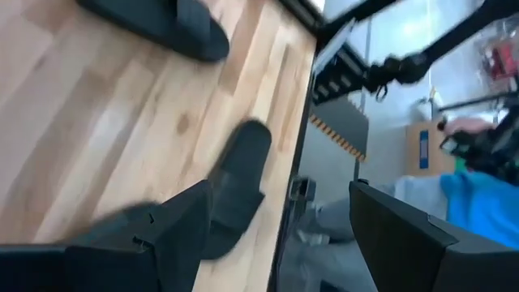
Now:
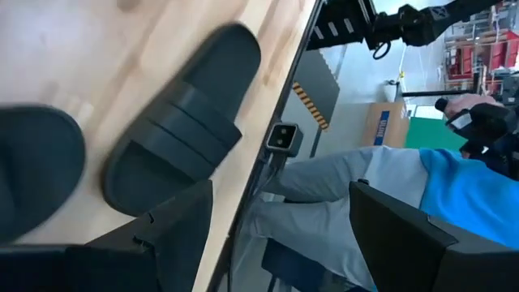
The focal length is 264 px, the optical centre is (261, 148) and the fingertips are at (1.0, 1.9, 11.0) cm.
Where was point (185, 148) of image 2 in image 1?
[229, 212]
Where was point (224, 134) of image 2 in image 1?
[251, 198]
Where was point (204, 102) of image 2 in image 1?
[236, 180]
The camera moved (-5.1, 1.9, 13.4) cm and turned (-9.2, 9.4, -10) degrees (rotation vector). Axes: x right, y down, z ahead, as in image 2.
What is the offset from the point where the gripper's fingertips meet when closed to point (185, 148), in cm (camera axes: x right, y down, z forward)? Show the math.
In image 1: (229, 212)
Lens distortion: small, but there's too little parallax to triangulate reliably
Estimated depth: about 25.7 cm
Right of the camera = (x - centre x) * depth / focal length = (185 - 261) * 25.7 / 264 = -7.4 cm
Down from the camera = (y - centre y) * depth / focal length = (148 - 148) * 25.7 / 264 = 0.0 cm
From the fingertips = (right, down, depth) - fingertips = (-7.4, 0.0, 25.7) - (1.0, 1.9, 11.0) = (-8.4, -1.9, 14.7) cm
Would the fingertips close on that exact spot? no
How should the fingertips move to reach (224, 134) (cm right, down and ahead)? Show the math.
In image 1: (251, 198)
Lens distortion: small
Without the rotation = (251, 198) rotated by (9.2, -9.4, 10) degrees = (203, 149)
Parallax in x = 203 - 224 = -21 px
Pixels from centre = 203 - 261 = -58 px
Depth = (focal length * move right - pixels from centre * move ahead) / parallax = (264 * (-5.1) - (-58) * 13.4) / (-21) = (-1346.4 - (-777.2)) / (-21) = -569.2 / (-21) = 27.1 cm
Right of the camera = (x - centre x) * depth / focal length = (224 - 261) * 27.1 / 264 = -3.8 cm
Down from the camera = (y - centre y) * depth / focal length = (134 - 148) * 27.1 / 264 = -1.4 cm
From the fingertips = (right, down, depth) - fingertips = (-3.8, -1.4, 27.1) - (1.0, 1.9, 11.0) = (-4.8, -3.3, 16.1) cm
Would the fingertips close on that exact spot? no
